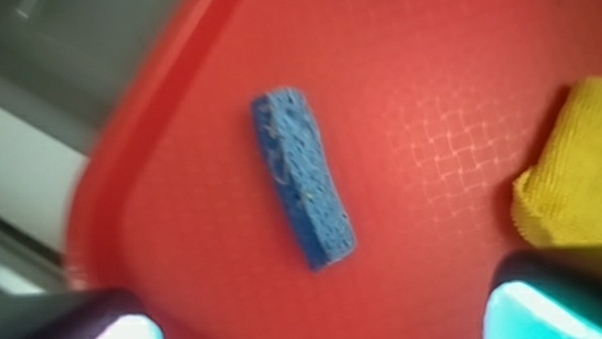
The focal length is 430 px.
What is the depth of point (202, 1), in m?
0.176
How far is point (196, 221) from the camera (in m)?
0.182
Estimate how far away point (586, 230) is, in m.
0.167
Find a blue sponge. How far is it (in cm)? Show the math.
Location: (286, 125)
Edge pixels: (271, 92), (337, 260)
Apparent size = sqrt((337 - 271)^2 + (260 - 92)^2) = 180 px
True size ≈ 6.6 cm
Distance = focal length * true size / apparent size = 430 * 6.6 / 180 = 15.8 cm
